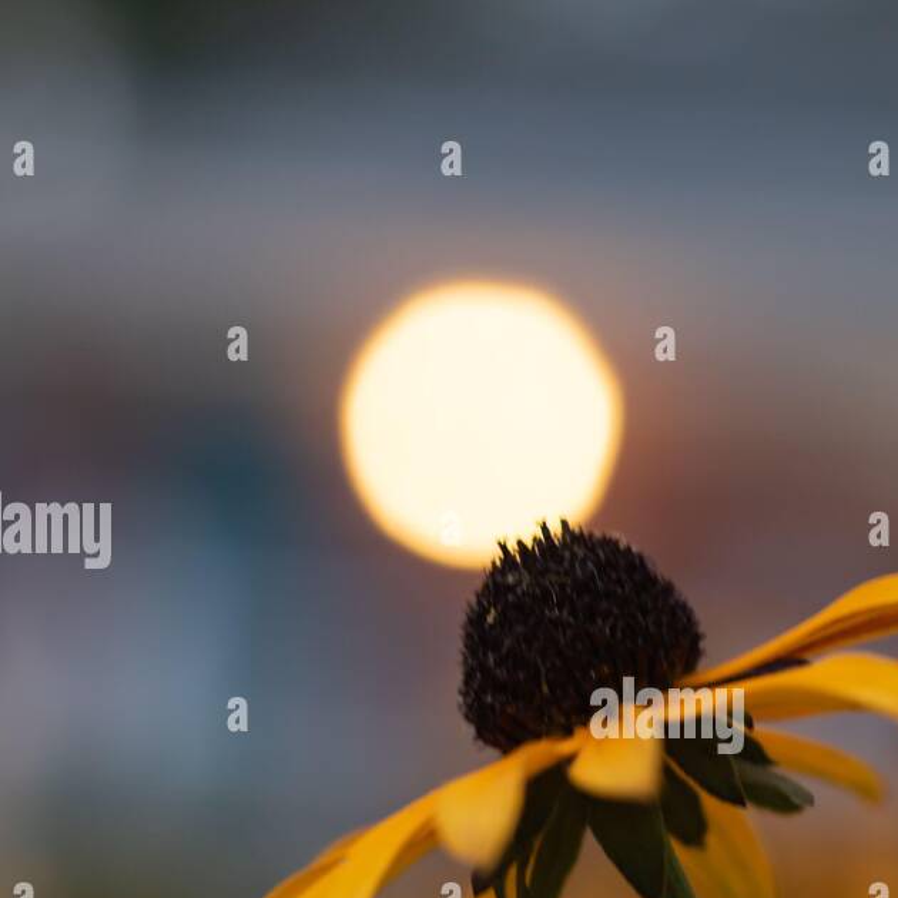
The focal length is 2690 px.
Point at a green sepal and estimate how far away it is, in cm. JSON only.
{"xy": [550, 860], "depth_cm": 21.1}
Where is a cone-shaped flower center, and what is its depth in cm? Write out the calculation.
Position in the image: (569, 635)
Opposite edges: (461, 690), (672, 583)
Size in the image = sqrt((672 - 461)^2 + (690 - 583)^2) = 237 px
Physical size ≈ 2.0 cm
Depth = focal length * physical size / size in the image = 2690 * 2.0 / 237 = 22.7 cm
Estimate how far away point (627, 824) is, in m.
0.20
